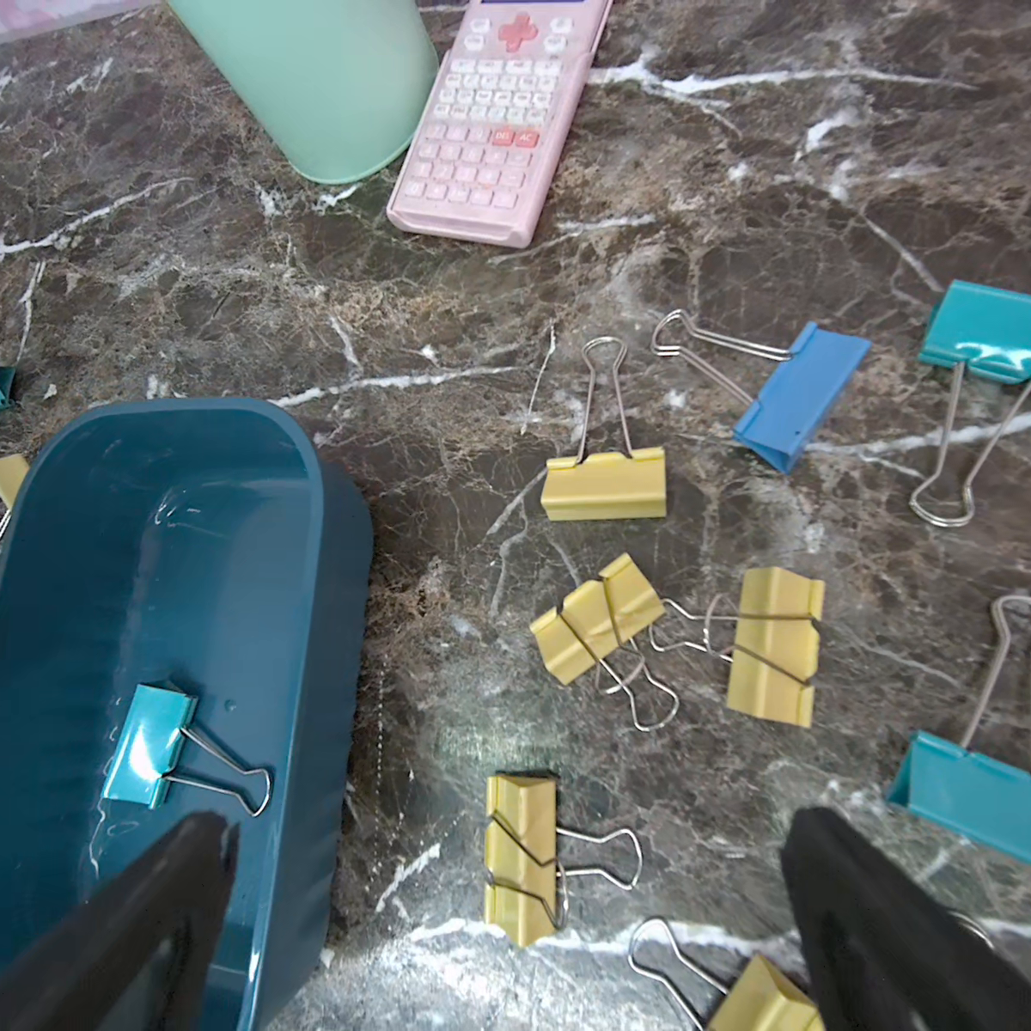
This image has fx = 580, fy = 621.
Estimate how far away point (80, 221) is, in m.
0.399
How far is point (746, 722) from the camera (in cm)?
22.0
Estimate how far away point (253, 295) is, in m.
0.338
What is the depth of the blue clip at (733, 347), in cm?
24.4
